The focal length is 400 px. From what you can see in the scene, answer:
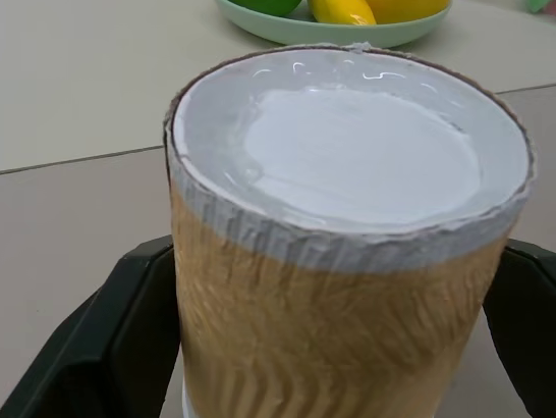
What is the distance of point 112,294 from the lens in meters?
0.067

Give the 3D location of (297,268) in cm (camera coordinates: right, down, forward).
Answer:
(0.3, 0.8, 5.2)

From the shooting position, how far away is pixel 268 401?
6.3 cm

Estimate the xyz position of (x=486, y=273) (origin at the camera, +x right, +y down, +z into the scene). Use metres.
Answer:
(0.034, 0.011, 0.064)

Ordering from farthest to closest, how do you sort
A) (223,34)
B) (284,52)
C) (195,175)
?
(223,34) > (284,52) > (195,175)

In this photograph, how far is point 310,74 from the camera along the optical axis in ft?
0.266

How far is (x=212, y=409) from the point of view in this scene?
7.3cm

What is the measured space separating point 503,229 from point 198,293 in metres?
0.048

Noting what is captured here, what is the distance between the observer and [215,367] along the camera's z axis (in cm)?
6.6

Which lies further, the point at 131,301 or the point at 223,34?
the point at 223,34

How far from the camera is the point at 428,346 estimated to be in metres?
0.059

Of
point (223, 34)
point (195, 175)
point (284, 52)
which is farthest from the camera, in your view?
point (223, 34)

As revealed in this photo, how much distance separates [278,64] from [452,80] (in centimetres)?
3.6

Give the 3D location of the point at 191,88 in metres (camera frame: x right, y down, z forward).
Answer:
(-0.015, -0.022, 0.073)

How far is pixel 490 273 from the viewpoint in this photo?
6.6cm

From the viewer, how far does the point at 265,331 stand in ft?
0.189

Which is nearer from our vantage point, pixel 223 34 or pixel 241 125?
pixel 241 125

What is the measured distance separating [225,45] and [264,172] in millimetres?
261

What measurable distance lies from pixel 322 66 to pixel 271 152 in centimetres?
2.7

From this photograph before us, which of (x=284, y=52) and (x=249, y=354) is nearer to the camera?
(x=249, y=354)

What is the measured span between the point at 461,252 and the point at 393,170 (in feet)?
0.056

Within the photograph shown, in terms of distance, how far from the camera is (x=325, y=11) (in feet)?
0.957

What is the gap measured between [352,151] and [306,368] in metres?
0.036
